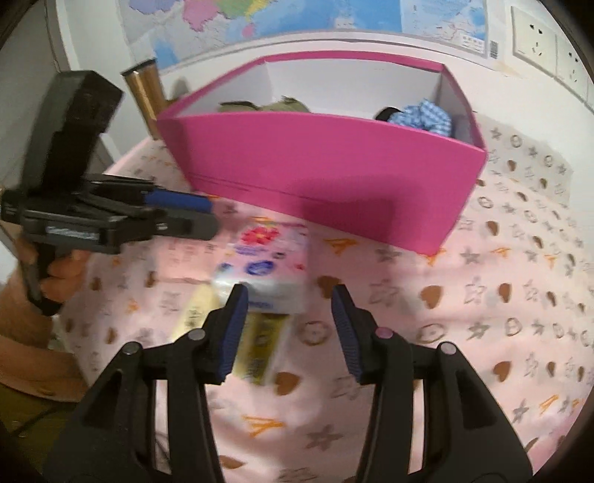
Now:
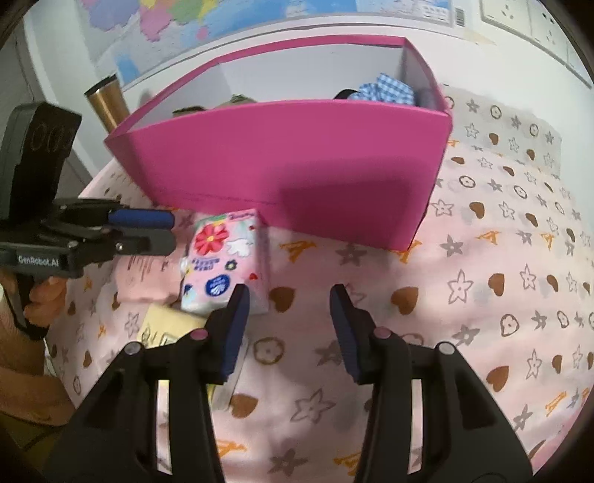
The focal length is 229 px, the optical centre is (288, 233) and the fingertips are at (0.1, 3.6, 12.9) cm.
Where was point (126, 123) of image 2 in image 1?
[174, 108]
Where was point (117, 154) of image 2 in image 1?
[164, 136]
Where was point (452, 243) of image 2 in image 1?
[470, 254]
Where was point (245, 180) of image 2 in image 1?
[290, 179]
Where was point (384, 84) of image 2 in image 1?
[426, 109]
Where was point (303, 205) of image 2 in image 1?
[346, 209]
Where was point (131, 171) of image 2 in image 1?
[176, 155]
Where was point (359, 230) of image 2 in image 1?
[395, 235]
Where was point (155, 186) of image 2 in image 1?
[198, 172]
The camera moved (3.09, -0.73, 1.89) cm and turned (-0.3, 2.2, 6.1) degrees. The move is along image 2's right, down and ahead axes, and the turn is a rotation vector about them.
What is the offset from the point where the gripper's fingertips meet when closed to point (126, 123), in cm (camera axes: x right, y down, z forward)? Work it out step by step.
In image 1: (174, 108)
Lens distortion: too large to triangulate
Depth: about 19.1 cm
Right of the camera: about -18.6 cm
Down from the camera: about -12.6 cm
Offset = (right, down, depth) - fingertips = (-18.6, -12.6, 19.1) - (0.1, 3.6, 12.9) = (-18.7, -16.2, 6.2) cm
Would closing now pinch that exact spot? no
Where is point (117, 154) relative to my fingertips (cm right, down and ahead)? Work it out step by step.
In image 1: (164, 136)
Lens distortion: too large to triangulate
Depth: about 17.8 cm
Right of the camera: about -17.9 cm
Down from the camera: about -8.2 cm
Offset = (right, down, depth) - fingertips = (-17.9, -8.2, 17.8) - (0.1, 3.6, 12.9) = (-18.0, -11.8, 4.9) cm
Would closing now pinch that exact spot? no
